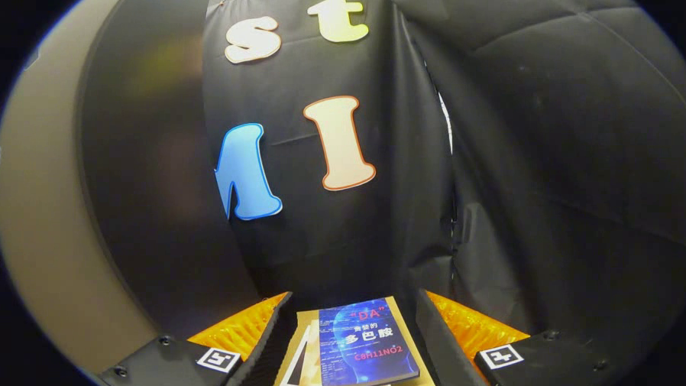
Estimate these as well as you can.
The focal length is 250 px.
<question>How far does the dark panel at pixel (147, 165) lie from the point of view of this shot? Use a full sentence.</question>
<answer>The picture puts the dark panel at pixel (147, 165) at a depth of 255 millimetres.</answer>
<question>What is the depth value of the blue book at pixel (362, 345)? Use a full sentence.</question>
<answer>The camera sees the blue book at pixel (362, 345) at a depth of 384 millimetres.</answer>
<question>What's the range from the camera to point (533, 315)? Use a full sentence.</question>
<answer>The depth of point (533, 315) is 399 millimetres.</answer>
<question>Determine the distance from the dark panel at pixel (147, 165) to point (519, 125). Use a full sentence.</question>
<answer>Between the dark panel at pixel (147, 165) and point (519, 125), the distance is 639 millimetres.</answer>
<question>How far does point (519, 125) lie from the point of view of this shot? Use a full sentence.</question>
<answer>The camera sees point (519, 125) at a depth of 374 millimetres.</answer>
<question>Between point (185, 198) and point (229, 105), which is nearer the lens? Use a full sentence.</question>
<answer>Between point (229, 105) and point (185, 198), the one closer to the camera is point (185, 198).</answer>
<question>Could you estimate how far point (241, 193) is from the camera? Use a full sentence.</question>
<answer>Seen from the camera, point (241, 193) lies at a depth of 661 millimetres.</answer>
